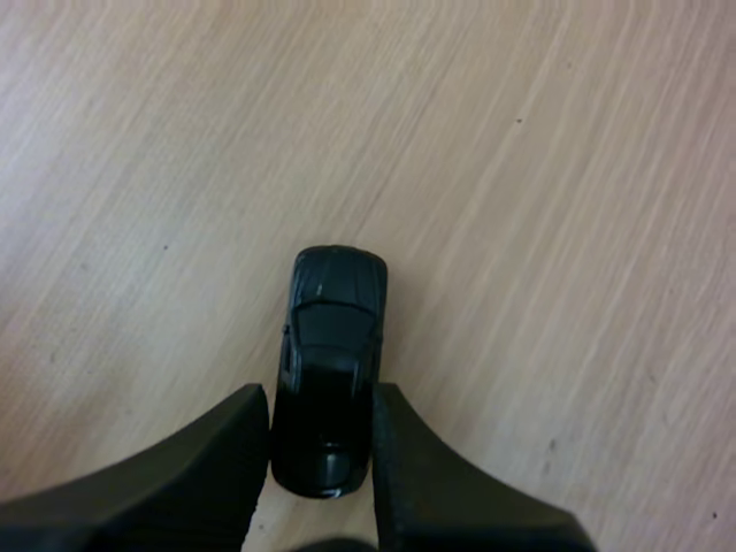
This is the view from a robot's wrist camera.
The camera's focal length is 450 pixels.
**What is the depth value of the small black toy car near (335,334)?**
Approximately 111 millimetres.

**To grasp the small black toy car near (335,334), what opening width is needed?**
Looks like 25 millimetres.

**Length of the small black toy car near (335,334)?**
Looks like 64 millimetres.

